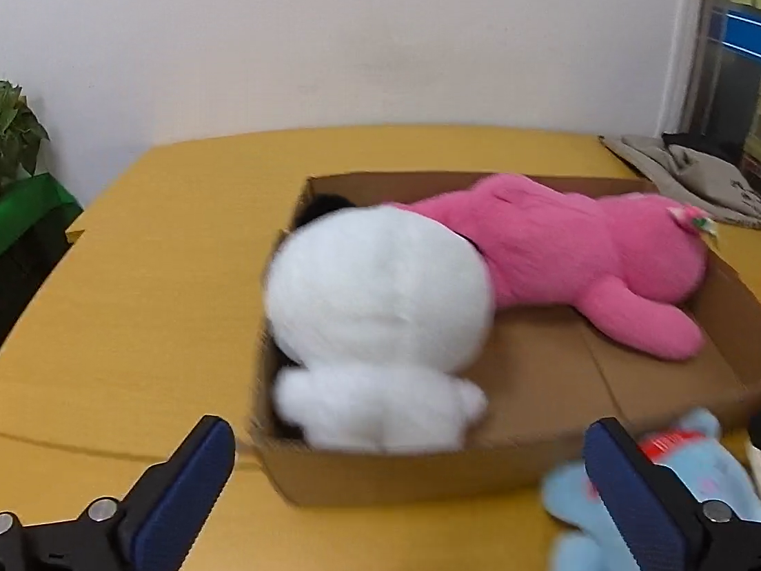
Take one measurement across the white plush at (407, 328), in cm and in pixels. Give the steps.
Real span ≈ 14.7 cm
Endpoints: (271, 325), (488, 331)
Span in the image = sqrt((488 - 271)^2 + (331 - 325)^2) = 217 px
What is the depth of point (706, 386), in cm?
33.6
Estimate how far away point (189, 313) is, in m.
0.410
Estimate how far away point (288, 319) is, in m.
0.264
